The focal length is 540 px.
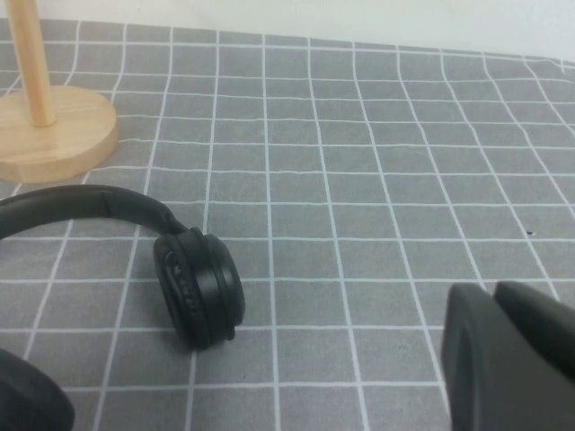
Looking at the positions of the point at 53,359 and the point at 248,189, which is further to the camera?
the point at 248,189

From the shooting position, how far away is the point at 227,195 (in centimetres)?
39.5

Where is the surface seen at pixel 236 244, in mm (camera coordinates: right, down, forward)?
(-29, 15, 359)

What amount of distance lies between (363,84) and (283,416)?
34.0cm

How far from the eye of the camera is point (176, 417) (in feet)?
0.889

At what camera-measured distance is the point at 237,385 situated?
285mm

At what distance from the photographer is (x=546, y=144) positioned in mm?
460

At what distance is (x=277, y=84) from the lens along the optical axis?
1.663 ft

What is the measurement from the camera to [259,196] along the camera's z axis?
1.298ft

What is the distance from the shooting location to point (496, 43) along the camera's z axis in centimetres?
56.1

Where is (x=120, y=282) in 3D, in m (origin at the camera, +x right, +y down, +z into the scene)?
(-0.098, 0.038, 0.336)

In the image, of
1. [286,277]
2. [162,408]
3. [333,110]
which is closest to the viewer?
[162,408]

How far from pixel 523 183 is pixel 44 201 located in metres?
0.346

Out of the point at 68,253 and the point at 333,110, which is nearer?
the point at 68,253

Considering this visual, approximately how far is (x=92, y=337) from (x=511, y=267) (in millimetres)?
263

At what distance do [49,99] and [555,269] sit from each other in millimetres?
377

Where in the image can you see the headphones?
[202, 290]

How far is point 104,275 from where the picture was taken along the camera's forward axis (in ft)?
1.116
